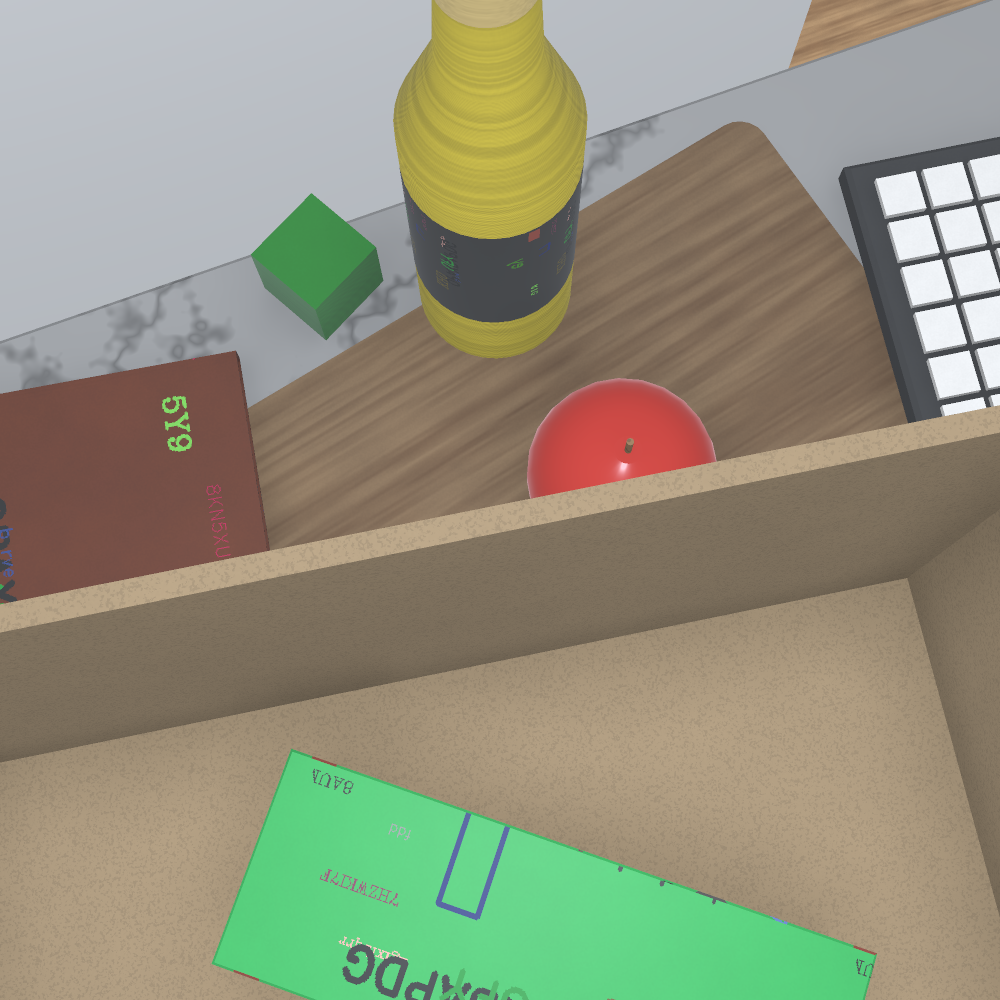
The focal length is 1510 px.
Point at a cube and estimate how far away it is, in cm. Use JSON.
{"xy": [318, 266], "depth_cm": 56.7}
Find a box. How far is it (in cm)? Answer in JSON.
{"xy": [490, 912], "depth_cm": 46.8}
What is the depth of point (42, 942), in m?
0.538
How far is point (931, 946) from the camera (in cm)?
53.5
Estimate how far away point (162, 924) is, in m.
0.539
